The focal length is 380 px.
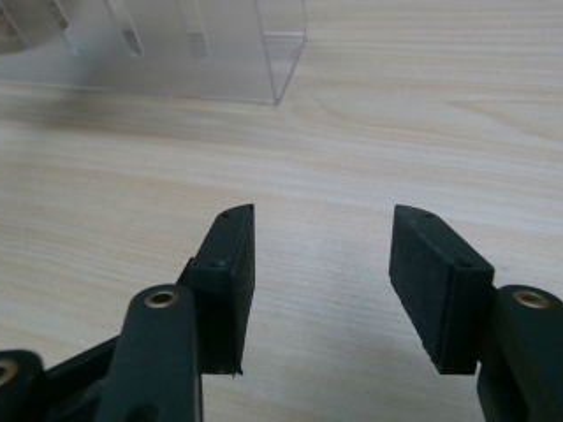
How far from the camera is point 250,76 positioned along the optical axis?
0.200 metres

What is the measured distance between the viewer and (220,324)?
0.075m

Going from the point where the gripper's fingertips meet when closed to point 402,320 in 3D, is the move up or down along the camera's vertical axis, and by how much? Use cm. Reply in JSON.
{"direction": "down", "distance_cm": 3.0}

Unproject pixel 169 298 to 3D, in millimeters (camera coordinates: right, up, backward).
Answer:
(-21, -16, -71)

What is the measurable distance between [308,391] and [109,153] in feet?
0.514

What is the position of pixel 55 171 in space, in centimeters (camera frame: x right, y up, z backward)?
(-12.0, 2.1, -20.5)

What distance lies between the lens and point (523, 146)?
166 mm

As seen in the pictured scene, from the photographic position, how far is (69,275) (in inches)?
6.52

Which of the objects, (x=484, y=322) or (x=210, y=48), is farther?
(x=210, y=48)

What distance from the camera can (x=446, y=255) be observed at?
0.244ft

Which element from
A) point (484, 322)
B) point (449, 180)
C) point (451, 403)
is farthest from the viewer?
point (449, 180)

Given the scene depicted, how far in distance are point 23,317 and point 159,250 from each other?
0.060 meters

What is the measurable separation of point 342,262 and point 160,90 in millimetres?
150

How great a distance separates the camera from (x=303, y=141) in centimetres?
18.7

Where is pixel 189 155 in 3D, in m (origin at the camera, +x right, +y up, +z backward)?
(-0.047, 0.028, -0.195)

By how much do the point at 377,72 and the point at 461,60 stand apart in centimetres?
4.6

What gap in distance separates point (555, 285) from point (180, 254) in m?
0.142

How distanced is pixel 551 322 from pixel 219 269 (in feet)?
0.190

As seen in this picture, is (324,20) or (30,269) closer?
(30,269)

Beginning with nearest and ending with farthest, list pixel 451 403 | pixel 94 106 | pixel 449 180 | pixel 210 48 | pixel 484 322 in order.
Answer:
1. pixel 484 322
2. pixel 451 403
3. pixel 449 180
4. pixel 210 48
5. pixel 94 106

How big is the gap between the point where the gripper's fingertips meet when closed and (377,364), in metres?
0.049

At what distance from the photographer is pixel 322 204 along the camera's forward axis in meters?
0.165

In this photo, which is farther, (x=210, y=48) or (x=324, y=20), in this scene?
(x=324, y=20)

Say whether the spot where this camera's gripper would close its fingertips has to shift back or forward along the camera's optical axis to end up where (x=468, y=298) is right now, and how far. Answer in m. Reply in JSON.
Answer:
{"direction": "back", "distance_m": 0.040}

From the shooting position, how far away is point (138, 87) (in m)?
0.226

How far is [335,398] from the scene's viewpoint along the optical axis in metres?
0.122

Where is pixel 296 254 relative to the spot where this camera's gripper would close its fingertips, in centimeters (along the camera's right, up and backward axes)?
(-0.6, -0.9, -4.1)
